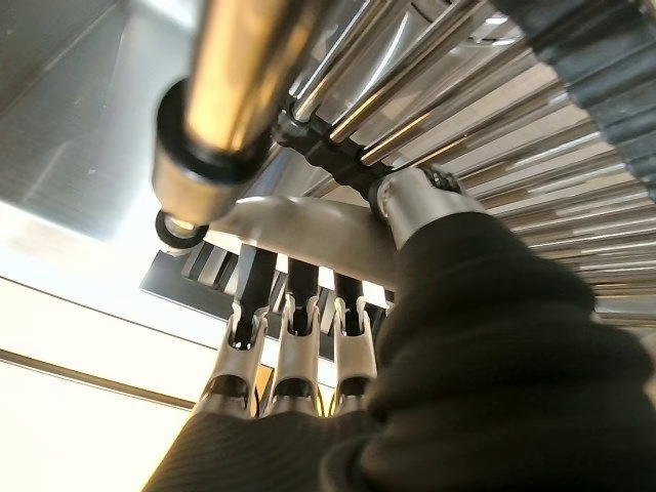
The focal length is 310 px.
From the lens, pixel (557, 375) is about 4.3 centimetres away.
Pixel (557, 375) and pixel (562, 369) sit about 0.1 centimetres from each other.
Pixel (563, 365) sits 4.4 centimetres from the camera.
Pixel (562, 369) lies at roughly 4.3 centimetres from the camera.
